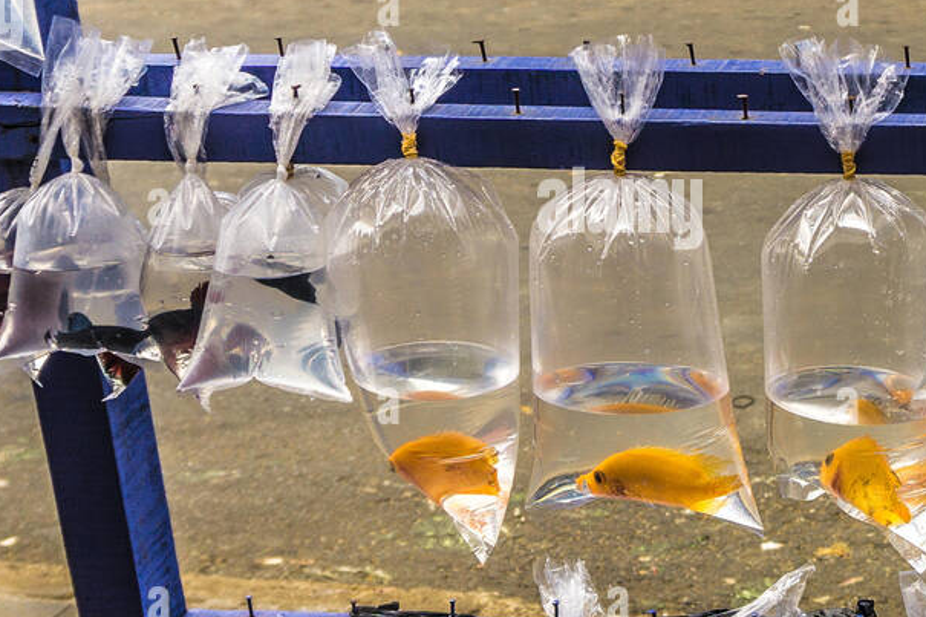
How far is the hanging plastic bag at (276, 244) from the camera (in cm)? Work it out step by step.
Edge pixels: (305, 40), (312, 398)
True span ≈ 33.7 cm
Apparent span = sqrt((312 - 305)^2 + (398 - 40)^2) = 358 px
Focal length ≈ 2010 px
Depth = focal length * true span / apparent span = 2010 * 33.7 / 358 = 189.2 cm
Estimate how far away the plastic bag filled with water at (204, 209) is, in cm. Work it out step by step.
Edge pixels: (242, 43), (174, 375)
True span ≈ 32.6 cm
Apparent span = sqrt((242 - 174)^2 + (375 - 43)^2) = 339 px
Depth = focal length * true span / apparent span = 2010 * 32.6 / 339 = 193.3 cm
